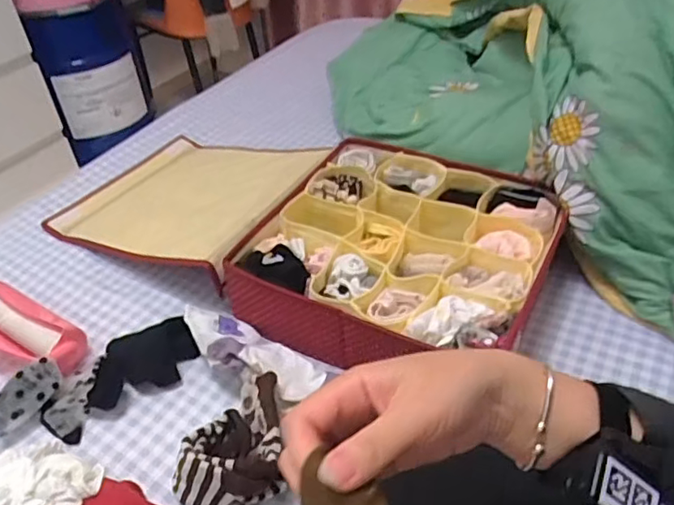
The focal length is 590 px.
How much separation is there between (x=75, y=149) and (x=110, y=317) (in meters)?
1.180

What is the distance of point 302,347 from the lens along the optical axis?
70.7cm

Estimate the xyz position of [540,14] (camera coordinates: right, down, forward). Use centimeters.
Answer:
(28.7, -33.6, 82.5)

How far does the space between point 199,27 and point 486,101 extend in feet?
4.602

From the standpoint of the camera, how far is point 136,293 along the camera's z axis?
31.38 inches

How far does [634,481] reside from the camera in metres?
0.292

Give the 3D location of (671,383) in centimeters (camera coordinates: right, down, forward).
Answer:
(37.3, 14.6, 65.3)

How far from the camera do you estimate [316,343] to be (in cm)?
68.3

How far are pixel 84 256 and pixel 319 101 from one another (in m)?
0.597

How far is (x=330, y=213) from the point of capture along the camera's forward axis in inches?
31.60

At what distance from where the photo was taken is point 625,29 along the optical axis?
0.691 metres

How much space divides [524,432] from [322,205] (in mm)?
509

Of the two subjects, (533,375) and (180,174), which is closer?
(533,375)

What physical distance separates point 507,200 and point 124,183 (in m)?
0.638

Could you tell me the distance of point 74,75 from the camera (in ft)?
5.653

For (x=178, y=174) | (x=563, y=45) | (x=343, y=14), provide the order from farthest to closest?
(x=343, y=14) > (x=178, y=174) > (x=563, y=45)

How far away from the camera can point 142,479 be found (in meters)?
0.596

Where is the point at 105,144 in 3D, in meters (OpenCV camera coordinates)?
(-0.751, -0.351, 1.894)

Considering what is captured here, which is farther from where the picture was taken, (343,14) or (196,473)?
(343,14)

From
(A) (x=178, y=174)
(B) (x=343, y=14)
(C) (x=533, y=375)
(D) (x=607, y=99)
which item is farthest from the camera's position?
(B) (x=343, y=14)

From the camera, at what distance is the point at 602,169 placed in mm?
686

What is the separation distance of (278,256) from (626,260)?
42.0cm

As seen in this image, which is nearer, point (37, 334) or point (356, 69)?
point (37, 334)
